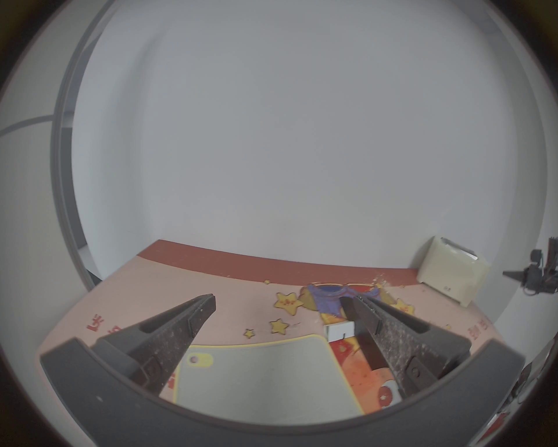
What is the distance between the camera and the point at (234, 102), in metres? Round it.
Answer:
It's about 0.32 metres away.
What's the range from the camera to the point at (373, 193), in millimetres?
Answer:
Approximately 389 millimetres.
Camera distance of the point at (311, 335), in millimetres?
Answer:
247 millimetres from the camera.
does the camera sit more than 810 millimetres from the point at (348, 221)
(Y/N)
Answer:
N.
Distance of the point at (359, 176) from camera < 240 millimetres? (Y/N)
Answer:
N.
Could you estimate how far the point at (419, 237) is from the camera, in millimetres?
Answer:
I'd estimate 426 millimetres.
